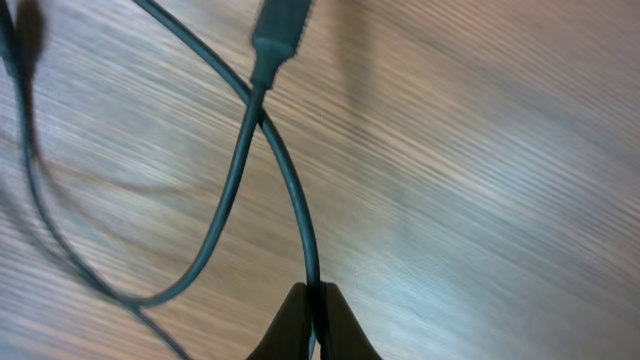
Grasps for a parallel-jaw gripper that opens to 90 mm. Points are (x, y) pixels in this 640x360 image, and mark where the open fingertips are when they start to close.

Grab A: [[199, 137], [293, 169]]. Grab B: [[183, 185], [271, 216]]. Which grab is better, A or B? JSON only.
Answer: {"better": "B", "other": "misses"}

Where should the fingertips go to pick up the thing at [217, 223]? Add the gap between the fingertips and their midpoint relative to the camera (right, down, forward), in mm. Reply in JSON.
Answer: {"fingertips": [[184, 208], [251, 240]], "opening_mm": 41, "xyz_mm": [-56, 26, 183]}

